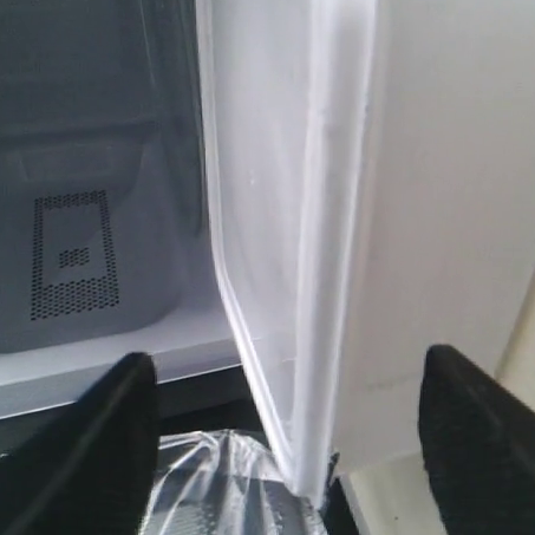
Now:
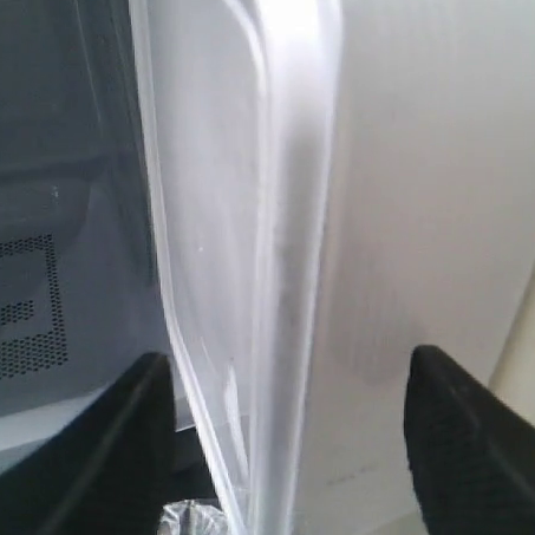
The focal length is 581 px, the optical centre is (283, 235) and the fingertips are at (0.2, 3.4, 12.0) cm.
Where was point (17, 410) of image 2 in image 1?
[74, 341]
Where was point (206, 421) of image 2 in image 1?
[253, 359]
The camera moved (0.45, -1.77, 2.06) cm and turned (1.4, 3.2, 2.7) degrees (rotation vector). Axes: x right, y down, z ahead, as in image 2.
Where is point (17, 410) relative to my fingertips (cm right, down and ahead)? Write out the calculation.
Match in image 1: (74, 341)
Lens distortion: small
With the camera's turn undone = (74, 341) rotated by (-1.4, -3.2, -2.7) degrees = (41, 369)
Parallax in y = 369 - 410 = -41 px
Pixels from centre = 369 - 235 = 134 px
Depth = (focal length * move down - pixels from centre * move ahead) / parallax = (581 * (-1.77) - 134 * 2.06) / (-41) = (-1028.37 - 276.04) / (-41) = -1304.41 / (-41) = 31.8 cm
Right of the camera ≈ -14.4 cm
Down from the camera ≈ 9.4 cm
From the fingertips = (right, down, depth) - fingertips = (-14.4, 9.4, 31.8) - (0.2, 3.4, 12.0) = (-14.6, 6.0, 19.8) cm
Between the fingers? no
